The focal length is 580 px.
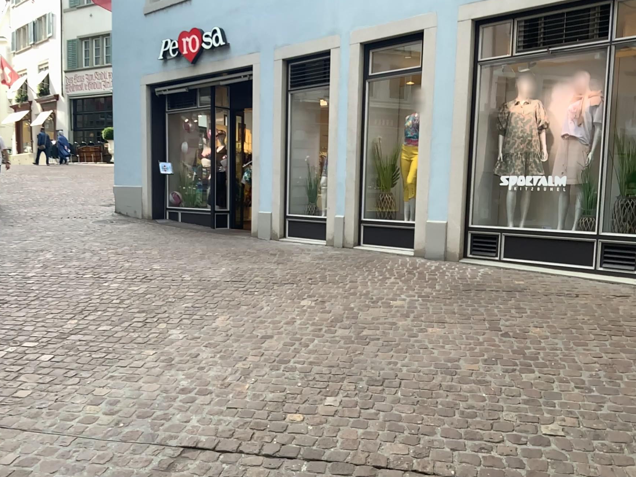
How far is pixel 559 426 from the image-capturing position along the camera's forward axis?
2.90 m

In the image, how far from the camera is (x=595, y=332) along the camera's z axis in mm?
4158

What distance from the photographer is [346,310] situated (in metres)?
4.81

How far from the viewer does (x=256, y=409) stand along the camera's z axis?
313 cm

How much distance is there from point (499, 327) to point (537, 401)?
1.20 metres

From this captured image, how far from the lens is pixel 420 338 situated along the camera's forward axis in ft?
13.6

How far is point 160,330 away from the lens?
4.43 meters

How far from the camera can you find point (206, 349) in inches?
158

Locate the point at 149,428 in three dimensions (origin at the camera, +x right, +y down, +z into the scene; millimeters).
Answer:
(-864, 976, 2963)

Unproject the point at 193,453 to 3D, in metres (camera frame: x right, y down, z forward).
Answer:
(-0.59, 1.01, 2.72)

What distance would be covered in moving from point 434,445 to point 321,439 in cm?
53

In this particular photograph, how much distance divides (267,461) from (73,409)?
126cm

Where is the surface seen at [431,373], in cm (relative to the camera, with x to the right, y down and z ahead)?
(68, 82, 354)

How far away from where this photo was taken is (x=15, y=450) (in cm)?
280

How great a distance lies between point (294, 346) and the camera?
159 inches

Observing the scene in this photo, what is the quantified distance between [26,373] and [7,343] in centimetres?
70

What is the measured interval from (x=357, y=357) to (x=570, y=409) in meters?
1.31
